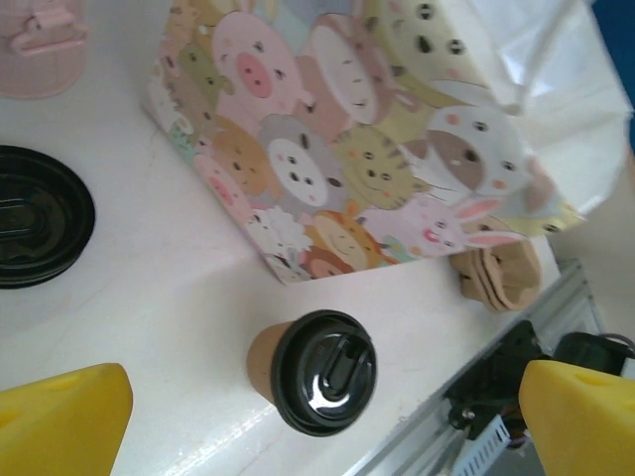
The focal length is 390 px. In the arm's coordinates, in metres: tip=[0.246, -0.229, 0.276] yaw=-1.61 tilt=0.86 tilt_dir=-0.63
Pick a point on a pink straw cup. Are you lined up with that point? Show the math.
Pink straw cup: at (41, 45)
Going straight down, the gripper lands at: (148, 347)
Error right in the image ≈ -0.089 m
Error up in the image ≈ 0.187 m
Image right, in the arm's axes = (cos(yaw), sin(yaw)) = (cos(-1.61), sin(-1.61)) = (-0.039, -0.999)
Image up, in the arm's axes = (-sin(yaw), cos(yaw)) = (0.999, -0.039)
Move = error right × image right + error up × image up = -0.089 × (-0.039, -0.999) + 0.187 × (0.999, -0.039) = (0.190, 0.082) m
Goal = tip + move = (0.246, -0.229) + (0.190, 0.082) = (0.436, -0.147) m
Distance to move = √(0.190² + 0.082²) = 0.207 m
Lined up (within 0.02 m)? 0.207 ≥ 0.02, so no
